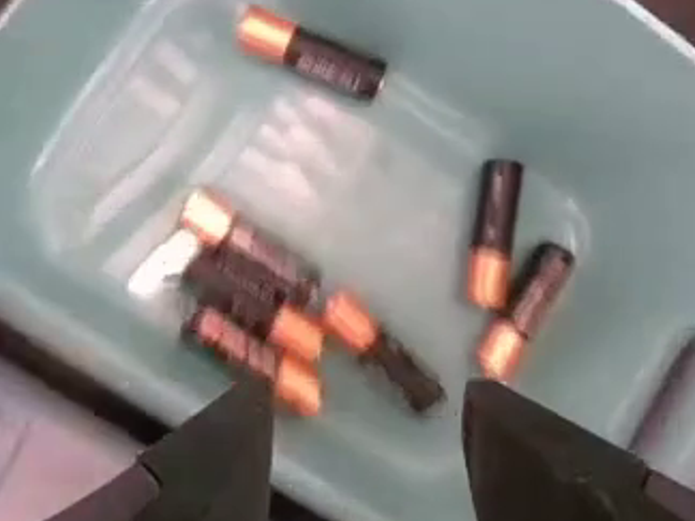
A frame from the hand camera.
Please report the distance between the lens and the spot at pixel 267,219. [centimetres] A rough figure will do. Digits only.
24
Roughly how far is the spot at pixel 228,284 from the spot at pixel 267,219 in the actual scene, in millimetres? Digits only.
27
